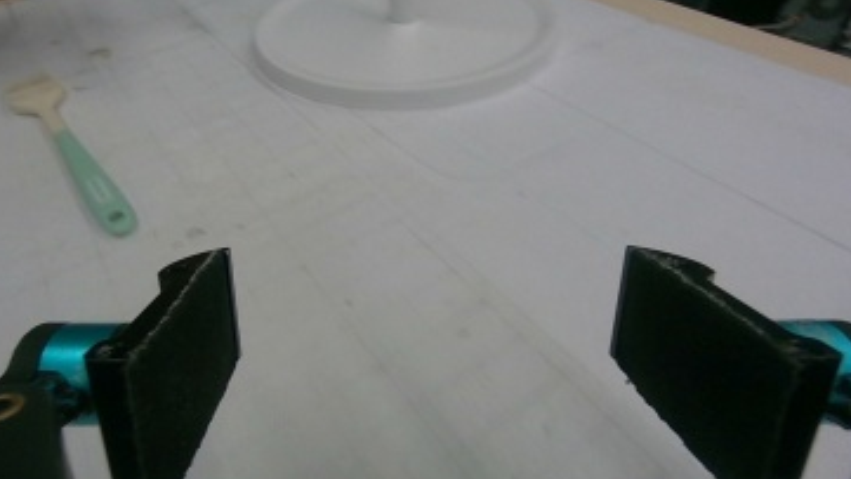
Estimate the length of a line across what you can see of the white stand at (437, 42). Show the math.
Real size ≈ 19.2 cm
Edge pixels: (255, 42), (550, 42)
Apparent size = 550 - 255 = 295 px
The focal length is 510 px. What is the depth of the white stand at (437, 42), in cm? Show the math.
Depth = focal length * real size / apparent size = 510 * 19.2 / 295 = 33.2 cm
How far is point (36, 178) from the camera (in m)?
0.271
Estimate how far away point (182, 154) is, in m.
0.277
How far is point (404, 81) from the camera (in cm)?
29.6
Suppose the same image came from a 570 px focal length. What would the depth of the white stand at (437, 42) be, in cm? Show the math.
Depth = focal length * real size / apparent size = 570 * 19.2 / 295 = 37.1 cm
